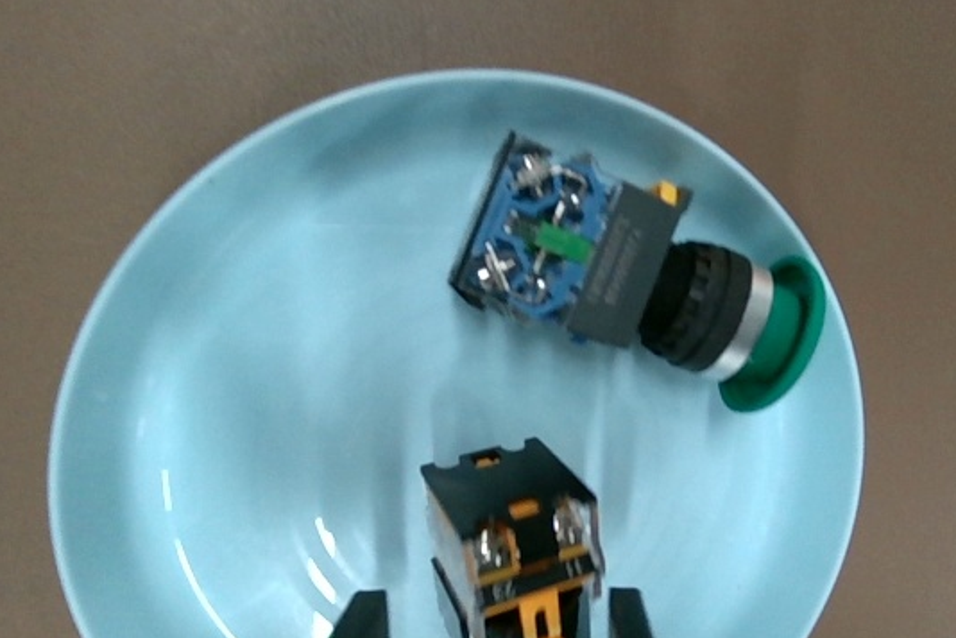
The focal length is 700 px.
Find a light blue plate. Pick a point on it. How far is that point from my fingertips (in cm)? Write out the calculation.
Where the fingertips would meet: at (499, 625), depth ≈ 16.4 cm
Light blue plate: at (280, 353), depth ≈ 15.8 cm
Forward = object depth - fingertip depth = 15.8 - 16.4 = -0.6 cm
Right of the fingertips ≈ -5.0 cm
Down from the fingertips ≈ -6.4 cm
Total distance = √(forward² + right² + down²) = √((-0.6)² + (-5.0)² + (-6.4)²) = 8.1 cm
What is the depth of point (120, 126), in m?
0.146
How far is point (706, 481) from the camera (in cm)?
18.5
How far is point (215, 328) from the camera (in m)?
0.153
